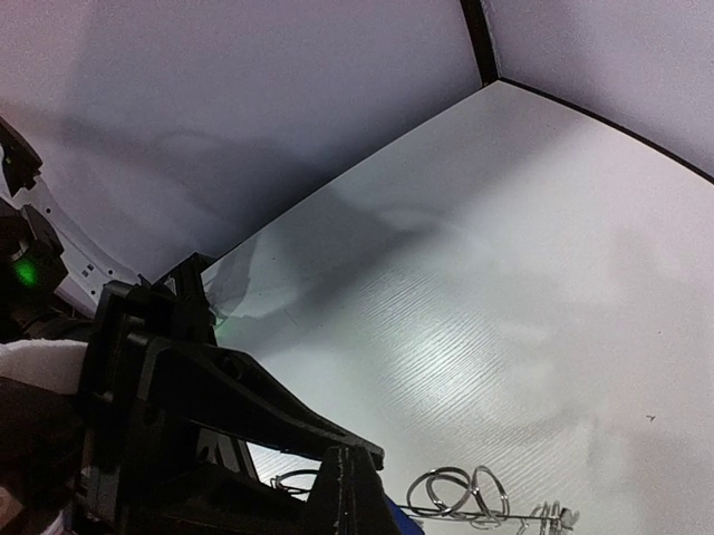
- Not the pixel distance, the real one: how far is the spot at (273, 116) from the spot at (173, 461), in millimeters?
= 614
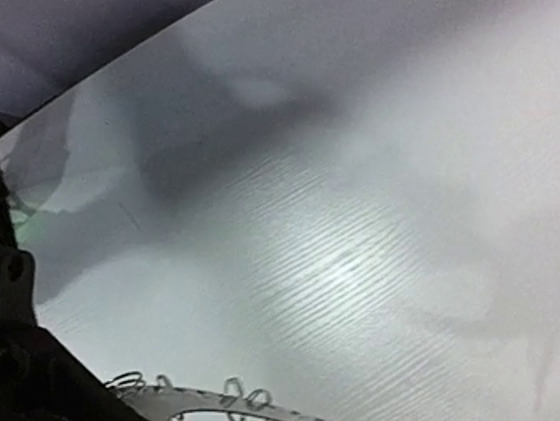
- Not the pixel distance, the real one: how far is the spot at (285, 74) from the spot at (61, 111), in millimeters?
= 262
